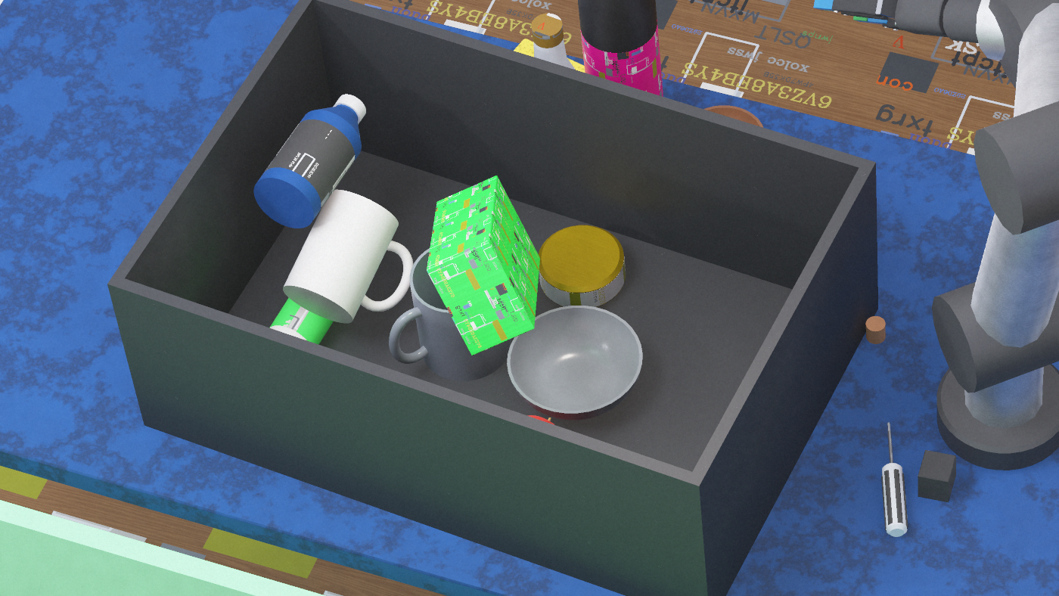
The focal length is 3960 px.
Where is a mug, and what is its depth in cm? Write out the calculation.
Position in the image: (346, 259)
Edges: (330, 319), (384, 208)
Size in pixels = √((384 − 330)² + (319 − 208)²) = 123 px
True size ≈ 12.0 cm
Distance = focal length × true size / size in pixels = 3960 × 12.0 / 123 = 386.3 cm
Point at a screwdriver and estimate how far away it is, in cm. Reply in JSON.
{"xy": [893, 495], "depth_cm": 368.8}
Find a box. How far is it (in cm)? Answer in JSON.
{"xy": [484, 265], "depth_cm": 358.7}
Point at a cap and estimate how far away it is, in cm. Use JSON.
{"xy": [875, 330], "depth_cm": 381.0}
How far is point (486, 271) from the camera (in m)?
3.59
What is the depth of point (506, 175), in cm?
394.3
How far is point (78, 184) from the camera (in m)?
4.03
